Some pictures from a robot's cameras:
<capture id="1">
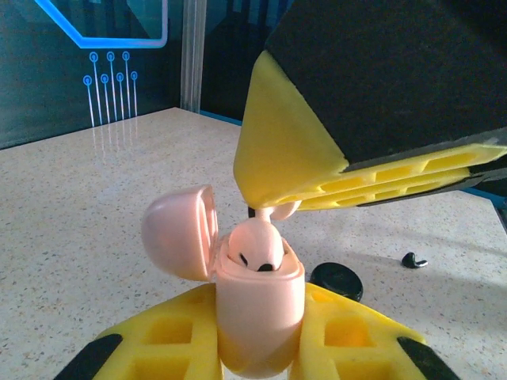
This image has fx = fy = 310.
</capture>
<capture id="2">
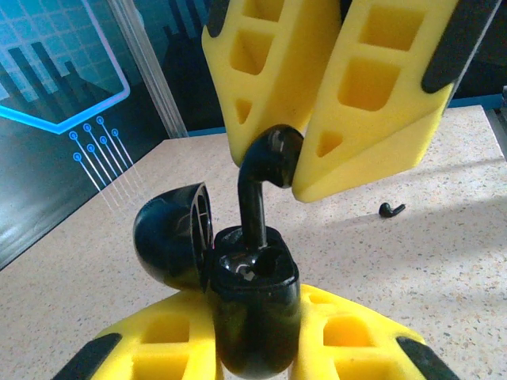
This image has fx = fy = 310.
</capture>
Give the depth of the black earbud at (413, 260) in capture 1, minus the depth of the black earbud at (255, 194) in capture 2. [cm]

26.6 cm

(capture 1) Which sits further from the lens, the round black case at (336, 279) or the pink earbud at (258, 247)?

the round black case

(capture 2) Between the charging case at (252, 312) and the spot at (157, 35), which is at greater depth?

the spot at (157, 35)

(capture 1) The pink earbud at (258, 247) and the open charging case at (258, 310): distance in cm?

1.3 cm

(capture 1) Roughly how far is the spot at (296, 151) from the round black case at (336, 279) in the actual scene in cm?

24.6 cm

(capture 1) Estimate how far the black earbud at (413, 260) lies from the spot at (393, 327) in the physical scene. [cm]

31.9 cm

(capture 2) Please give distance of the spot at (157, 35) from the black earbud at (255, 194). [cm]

78.6 cm

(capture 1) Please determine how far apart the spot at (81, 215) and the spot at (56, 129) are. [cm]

26.8 cm

